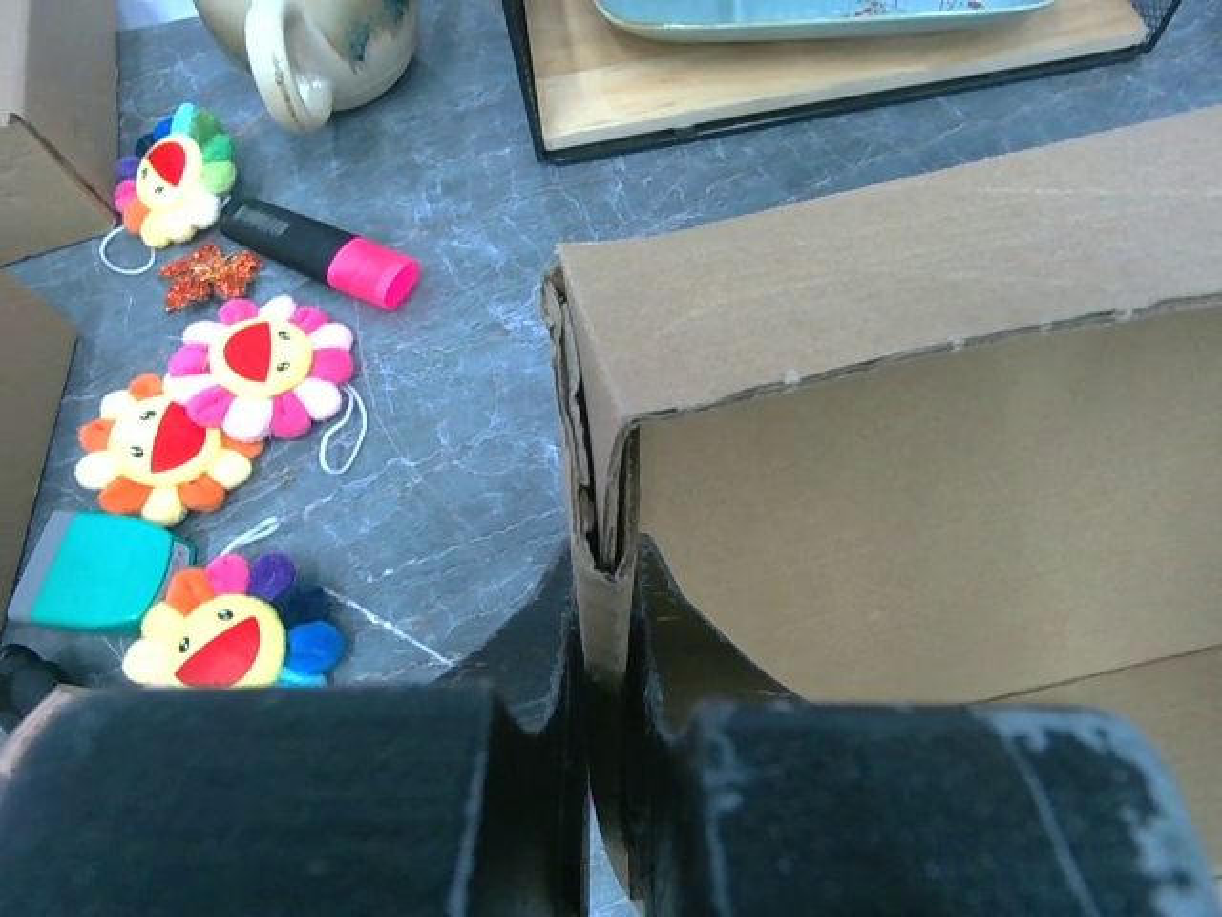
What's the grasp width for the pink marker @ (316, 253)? About 25 mm.
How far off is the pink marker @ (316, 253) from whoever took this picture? Its depth is about 331 mm.
